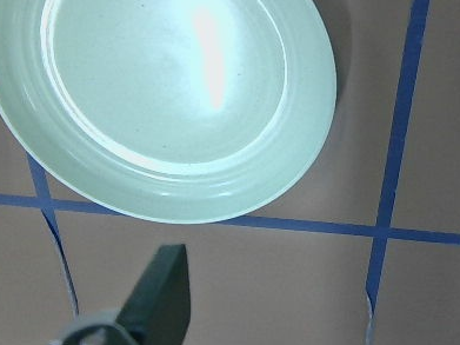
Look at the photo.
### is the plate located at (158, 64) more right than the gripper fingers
no

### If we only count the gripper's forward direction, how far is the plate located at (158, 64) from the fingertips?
6.6 in

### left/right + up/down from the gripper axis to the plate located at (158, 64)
left by 4.1 in / up by 1.5 in

